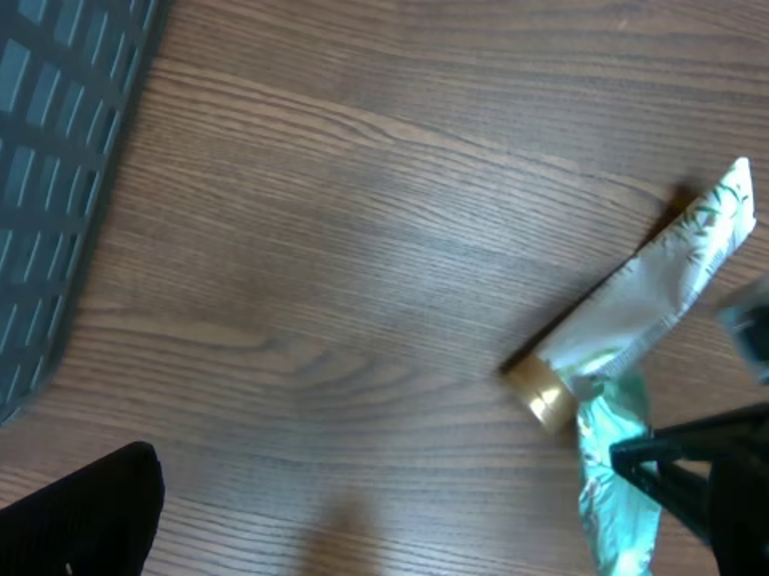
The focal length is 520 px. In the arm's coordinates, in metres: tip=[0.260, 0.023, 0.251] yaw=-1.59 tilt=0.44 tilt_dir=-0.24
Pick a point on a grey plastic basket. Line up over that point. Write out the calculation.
Grey plastic basket: at (31, 66)
Spot straight below the gripper: (384, 329)
Gap right in the picture ≈ -0.151 m
Gap up in the picture ≈ 0.121 m
Picture right, in the arm's axes = (cos(yaw), sin(yaw)) = (cos(-1.59), sin(-1.59)) = (-0.019, -1.000)
Picture up, in the arm's axes = (-sin(yaw), cos(yaw)) = (1.000, -0.019)
Move = gap right × picture right + gap up × picture up = -0.151 × (-0.019, -1.000) + 0.121 × (1.000, -0.019) = (0.124, 0.149) m
Target = tip + move = (0.260, 0.023) + (0.124, 0.149) = (0.384, 0.172) m
Distance to move = √(0.124² + 0.149²) = 0.194 m
Lined up to begin with (within 0.02 m)? 0.194 ≥ 0.02, so no
